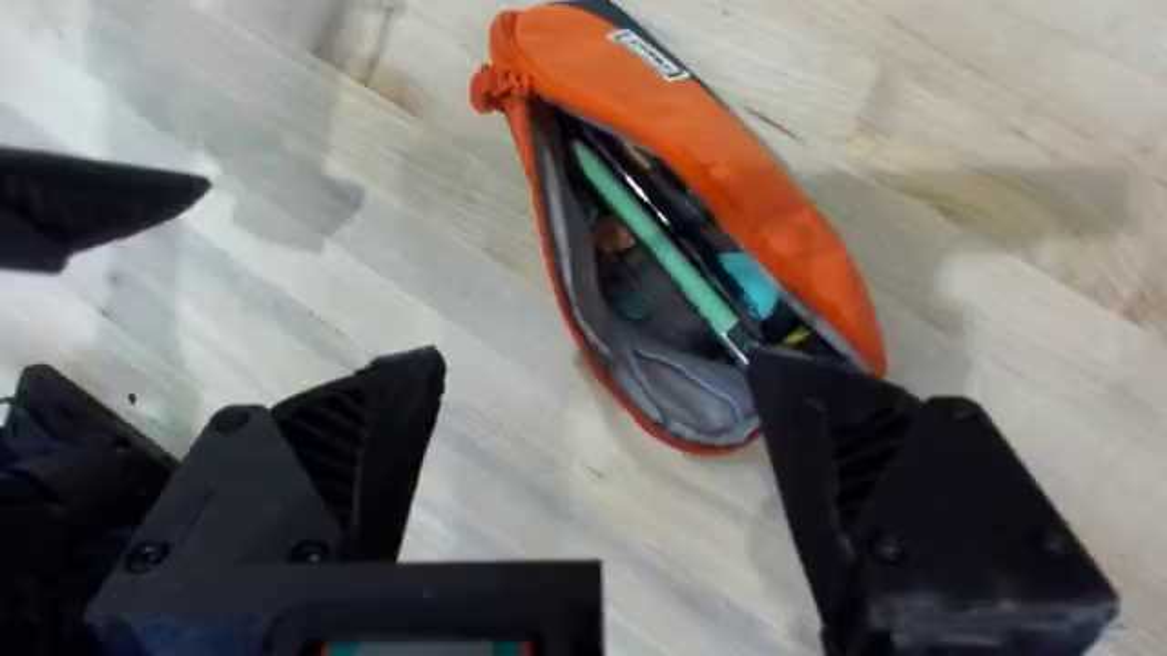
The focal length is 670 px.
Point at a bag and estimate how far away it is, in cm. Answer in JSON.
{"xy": [702, 276], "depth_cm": 31.3}
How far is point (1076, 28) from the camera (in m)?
0.29
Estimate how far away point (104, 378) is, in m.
0.47
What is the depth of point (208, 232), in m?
0.43
